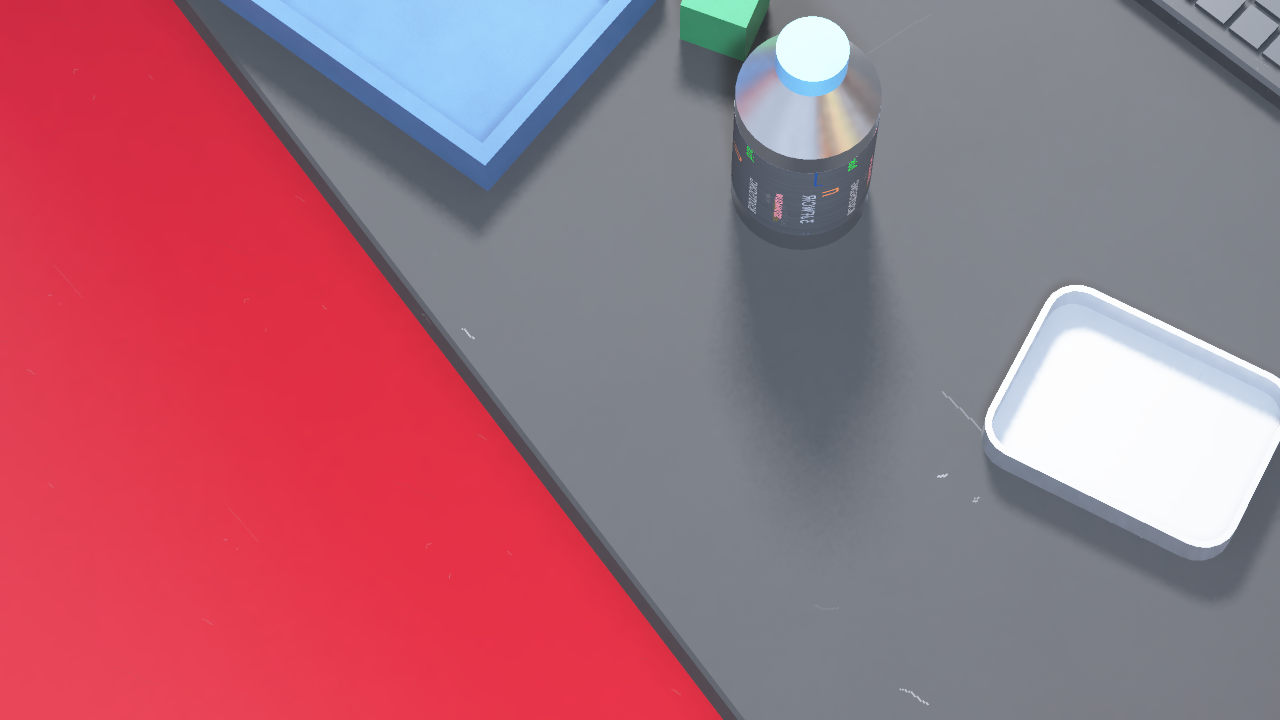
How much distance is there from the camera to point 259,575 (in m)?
2.258

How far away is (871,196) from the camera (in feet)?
4.538

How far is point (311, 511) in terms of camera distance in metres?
2.277

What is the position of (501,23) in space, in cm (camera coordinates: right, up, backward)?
(-6.3, 15.3, -141.4)

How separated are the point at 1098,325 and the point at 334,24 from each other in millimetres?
370

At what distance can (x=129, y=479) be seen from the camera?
7.503 feet

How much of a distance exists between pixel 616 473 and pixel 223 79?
3.794ft

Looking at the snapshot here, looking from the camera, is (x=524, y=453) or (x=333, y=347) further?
(x=333, y=347)

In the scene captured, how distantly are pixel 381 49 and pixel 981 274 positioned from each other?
11.37 inches

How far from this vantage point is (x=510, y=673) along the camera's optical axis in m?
2.228

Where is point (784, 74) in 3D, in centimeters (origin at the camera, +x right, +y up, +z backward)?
(5.9, 11.6, -126.7)

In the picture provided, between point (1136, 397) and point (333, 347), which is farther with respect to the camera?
point (333, 347)

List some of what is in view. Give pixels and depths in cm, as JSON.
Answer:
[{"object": "tray", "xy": [1135, 422], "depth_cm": 133.8}]

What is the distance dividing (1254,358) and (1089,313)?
0.242 ft

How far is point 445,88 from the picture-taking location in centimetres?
140.2

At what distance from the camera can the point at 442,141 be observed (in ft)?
4.505

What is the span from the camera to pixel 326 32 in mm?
1413

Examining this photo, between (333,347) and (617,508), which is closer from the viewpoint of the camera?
(617,508)
